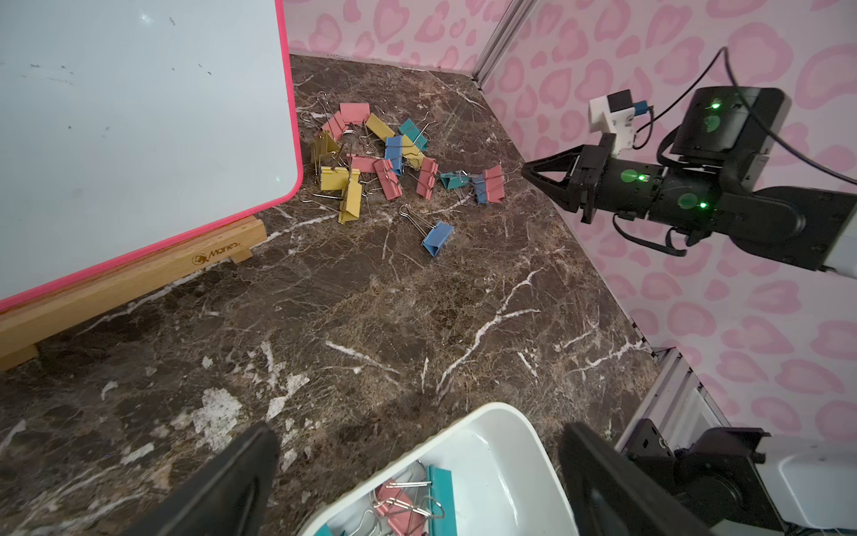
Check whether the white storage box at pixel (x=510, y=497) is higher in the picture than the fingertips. No.
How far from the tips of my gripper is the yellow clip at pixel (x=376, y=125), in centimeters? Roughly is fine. 45 centimeters.
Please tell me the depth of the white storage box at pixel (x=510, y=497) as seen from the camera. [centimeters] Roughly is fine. 32 centimeters.
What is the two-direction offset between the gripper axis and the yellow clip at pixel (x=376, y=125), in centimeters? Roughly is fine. Left: 6 centimeters; up: 6 centimeters.
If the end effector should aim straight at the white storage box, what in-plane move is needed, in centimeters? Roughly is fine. Right: 10 centimeters; down: 26 centimeters.
